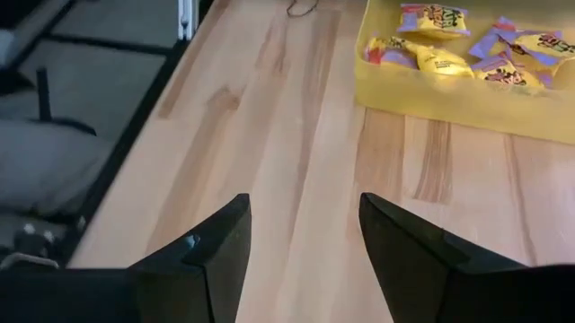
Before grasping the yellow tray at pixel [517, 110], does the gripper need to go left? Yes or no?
No.

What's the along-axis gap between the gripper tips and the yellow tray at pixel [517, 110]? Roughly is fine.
~16 centimetres.

